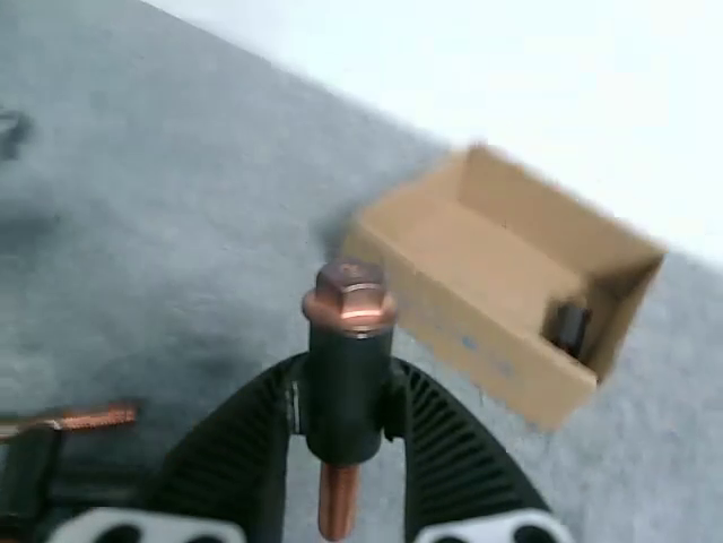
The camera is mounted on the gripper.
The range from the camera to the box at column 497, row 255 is 36 cm.
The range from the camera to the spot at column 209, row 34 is 51 cm.
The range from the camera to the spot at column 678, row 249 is 43 cm.
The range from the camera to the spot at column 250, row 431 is 9 cm.
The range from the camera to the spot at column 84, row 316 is 25 cm.
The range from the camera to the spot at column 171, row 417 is 23 cm.
